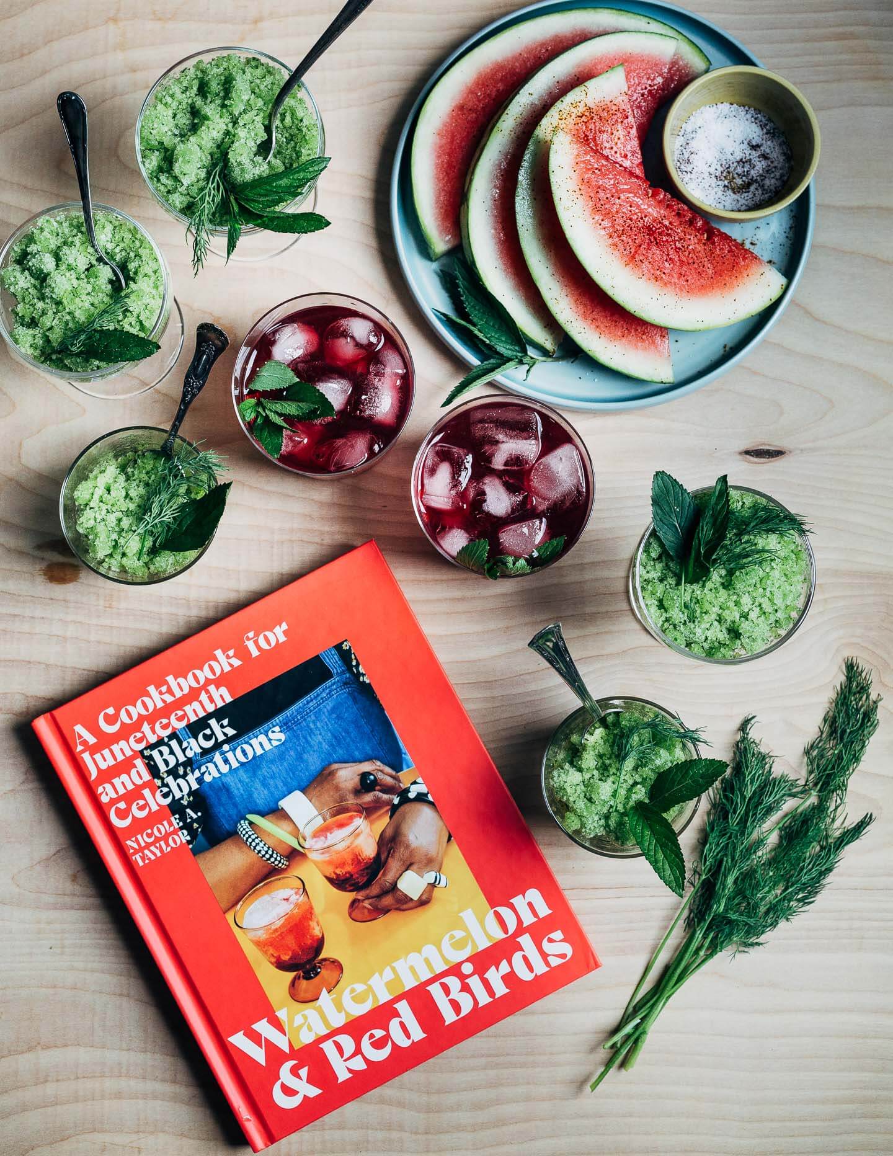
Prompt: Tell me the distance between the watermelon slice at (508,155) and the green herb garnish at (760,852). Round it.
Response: 36 centimeters

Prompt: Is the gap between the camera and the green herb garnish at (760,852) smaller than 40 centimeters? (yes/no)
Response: No

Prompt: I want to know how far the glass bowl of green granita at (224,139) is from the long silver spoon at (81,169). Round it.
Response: My estimate is 6 centimeters.

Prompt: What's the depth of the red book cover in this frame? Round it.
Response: Somewhere near 50 centimeters.

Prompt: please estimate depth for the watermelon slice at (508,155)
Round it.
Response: About 48 centimeters.

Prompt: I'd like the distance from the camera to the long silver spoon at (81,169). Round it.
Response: The depth is 44 centimeters.

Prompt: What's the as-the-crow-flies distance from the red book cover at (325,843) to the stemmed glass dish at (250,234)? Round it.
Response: Somewhere around 30 centimeters.

